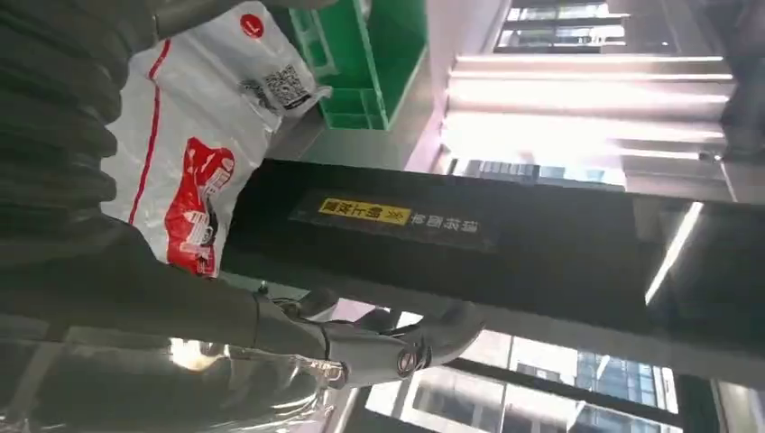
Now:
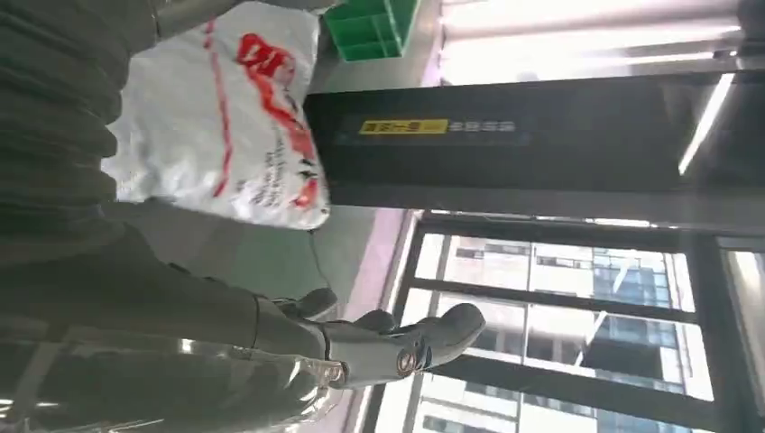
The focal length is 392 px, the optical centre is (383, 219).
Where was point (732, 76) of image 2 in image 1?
[701, 206]
